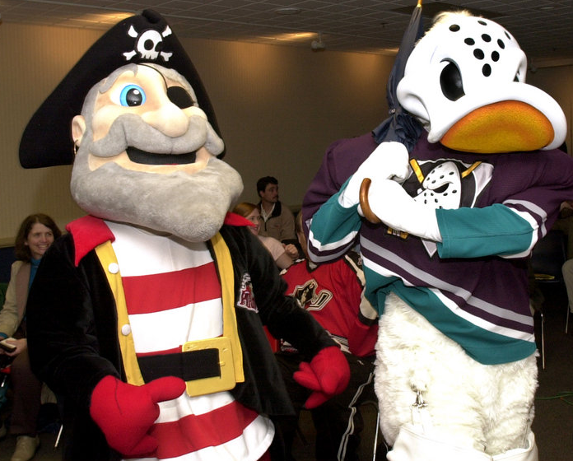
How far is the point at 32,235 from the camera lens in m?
4.40

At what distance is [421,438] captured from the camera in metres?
1.68

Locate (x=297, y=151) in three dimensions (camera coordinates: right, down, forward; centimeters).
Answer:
(14, -101, 963)

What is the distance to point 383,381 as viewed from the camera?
72.4 inches

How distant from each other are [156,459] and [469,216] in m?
0.93

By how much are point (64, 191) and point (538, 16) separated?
5116 millimetres

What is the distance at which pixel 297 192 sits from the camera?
9683 mm

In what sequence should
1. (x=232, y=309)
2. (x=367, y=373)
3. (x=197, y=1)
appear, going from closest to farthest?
(x=232, y=309), (x=367, y=373), (x=197, y=1)

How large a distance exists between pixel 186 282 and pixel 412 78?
0.74 m

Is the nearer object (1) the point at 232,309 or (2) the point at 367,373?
(1) the point at 232,309

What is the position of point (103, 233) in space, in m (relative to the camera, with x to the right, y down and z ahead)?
(-0.44, 0.01, 1.81)

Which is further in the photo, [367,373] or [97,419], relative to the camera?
[367,373]

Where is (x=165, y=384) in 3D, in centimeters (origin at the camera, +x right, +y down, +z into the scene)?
(-26, 33, 163)

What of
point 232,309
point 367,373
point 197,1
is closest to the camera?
point 232,309

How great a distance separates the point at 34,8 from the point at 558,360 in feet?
16.5

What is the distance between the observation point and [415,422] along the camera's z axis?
1.73m

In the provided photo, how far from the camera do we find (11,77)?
22.4 feet

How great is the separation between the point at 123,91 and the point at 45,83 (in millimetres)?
5670

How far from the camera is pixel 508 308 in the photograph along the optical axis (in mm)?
1793

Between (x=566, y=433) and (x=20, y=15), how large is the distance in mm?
5441

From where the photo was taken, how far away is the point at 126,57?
1.92 metres

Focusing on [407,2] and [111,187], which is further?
[407,2]

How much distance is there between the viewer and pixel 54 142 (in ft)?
6.46
